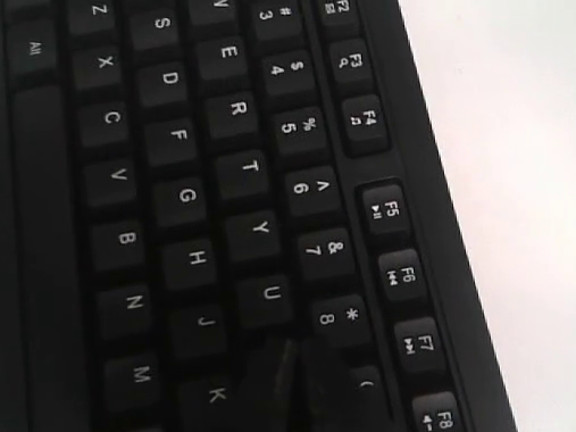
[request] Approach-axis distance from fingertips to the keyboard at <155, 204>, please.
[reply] Close to 5 centimetres.
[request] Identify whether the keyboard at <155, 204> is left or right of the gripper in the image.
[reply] Should be left.
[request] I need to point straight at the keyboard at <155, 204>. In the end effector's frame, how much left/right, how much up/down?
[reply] Move 4 centimetres to the left and 3 centimetres up.
